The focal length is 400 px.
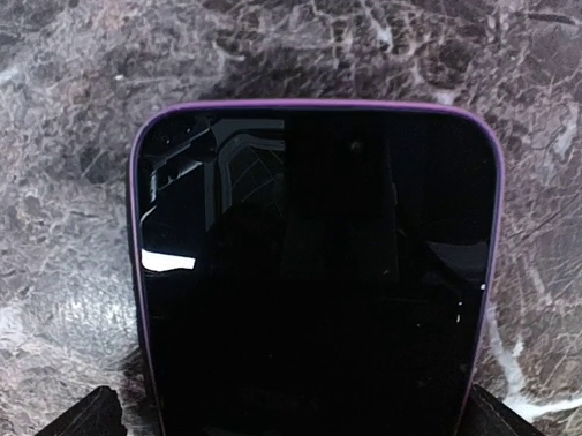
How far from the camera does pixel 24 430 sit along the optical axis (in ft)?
0.340

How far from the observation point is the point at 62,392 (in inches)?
3.95

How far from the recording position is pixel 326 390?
3.13 inches

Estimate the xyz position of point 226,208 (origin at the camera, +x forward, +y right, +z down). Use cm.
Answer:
(7.3, -1.2, -0.2)

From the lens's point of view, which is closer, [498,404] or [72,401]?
[498,404]

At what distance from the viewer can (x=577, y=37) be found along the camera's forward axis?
82 millimetres

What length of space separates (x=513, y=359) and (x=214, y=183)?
0.093m

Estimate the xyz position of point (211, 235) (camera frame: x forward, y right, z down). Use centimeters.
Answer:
(7.5, -1.5, 0.3)

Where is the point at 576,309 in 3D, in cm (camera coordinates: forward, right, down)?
(9.3, 8.4, 2.7)

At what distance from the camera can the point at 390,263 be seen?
0.073 meters

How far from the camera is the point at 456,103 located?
0.087 m

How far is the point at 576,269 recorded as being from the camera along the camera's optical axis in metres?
0.092

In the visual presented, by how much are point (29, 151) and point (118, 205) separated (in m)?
0.032

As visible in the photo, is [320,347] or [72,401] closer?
[320,347]

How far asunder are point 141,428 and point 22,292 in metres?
0.053

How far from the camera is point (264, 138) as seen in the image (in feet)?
0.232

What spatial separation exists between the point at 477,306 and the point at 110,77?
3.93 inches

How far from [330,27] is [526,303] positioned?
0.288 ft

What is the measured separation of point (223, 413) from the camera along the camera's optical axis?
0.082m
